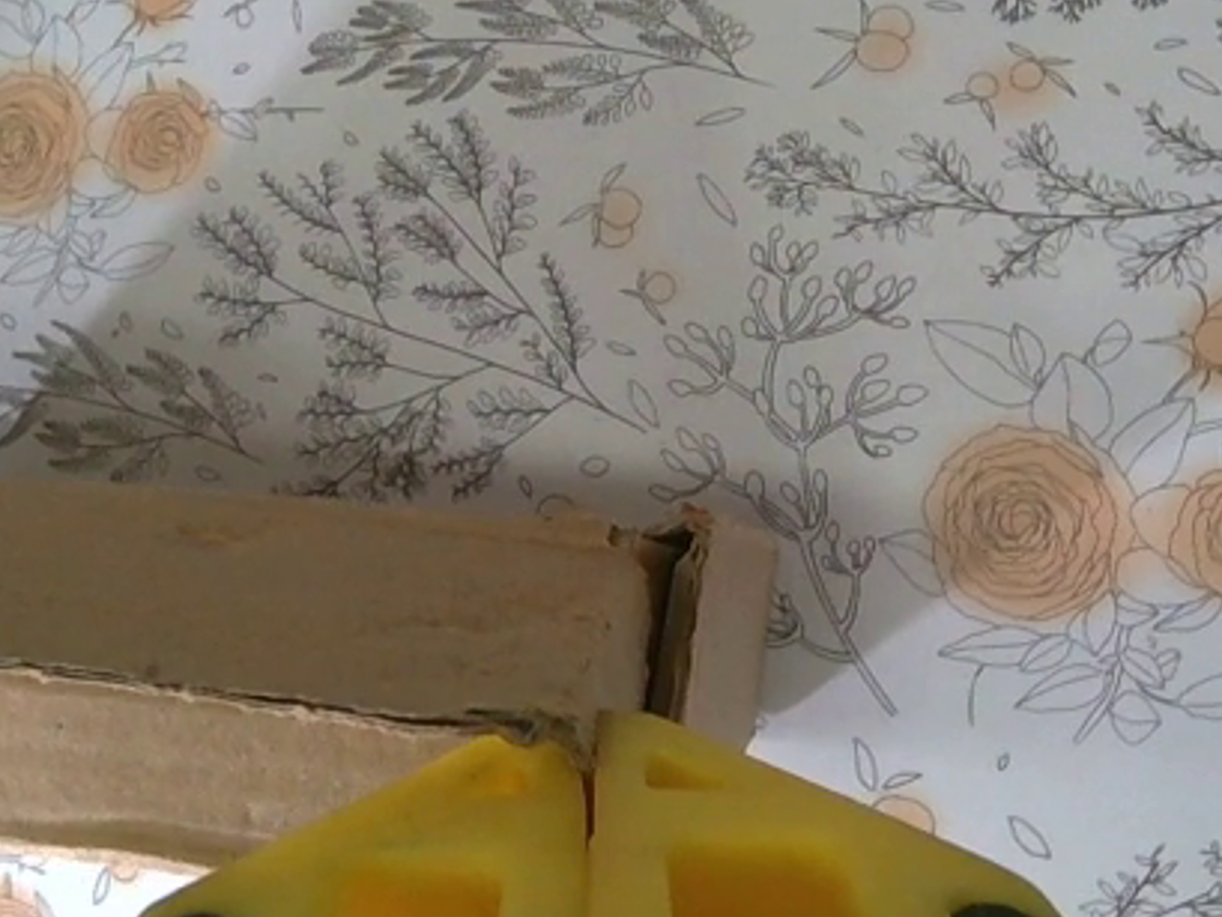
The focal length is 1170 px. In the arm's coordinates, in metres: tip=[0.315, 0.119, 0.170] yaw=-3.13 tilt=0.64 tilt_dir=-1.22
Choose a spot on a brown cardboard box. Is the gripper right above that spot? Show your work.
Brown cardboard box: at (156, 673)
Where the gripper would land: (762, 619)
Error right in the picture ~ -0.044 m
Error up in the picture ~ 0.008 m (as if seen from straight overhead; perspective puts the point's pixel below the landing spot)
Picture right, in the arm's axes = (cos(yaw), sin(yaw)) = (cos(-3.13), sin(-3.13)) = (-1.000, -0.012)
Picture up, in the arm's axes = (-sin(yaw), cos(yaw)) = (0.012, -1.000)
Move = error right * picture right + error up * picture up = -0.044 * (-1.000, -0.012) + 0.008 * (0.012, -1.000) = (0.044, -0.007) m
Goal = tip + move = (0.315, 0.119) + (0.044, -0.007) = (0.359, 0.112) m
Distance to move = sqrt(0.044**2 + (-0.007)**2) = 0.045 m
Lined up (within 0.02 m)? 0.045 >= 0.02, so no
